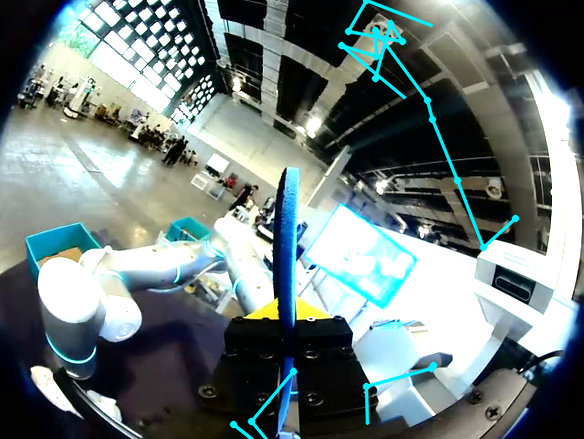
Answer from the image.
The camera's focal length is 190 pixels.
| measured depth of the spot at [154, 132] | 6.57 metres |
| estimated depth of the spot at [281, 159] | 8.34 metres |
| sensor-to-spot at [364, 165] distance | 7.85 metres |
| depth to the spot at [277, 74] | 5.67 metres |
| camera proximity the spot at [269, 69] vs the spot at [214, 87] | The spot at [269, 69] |
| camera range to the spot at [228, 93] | 8.20 metres |
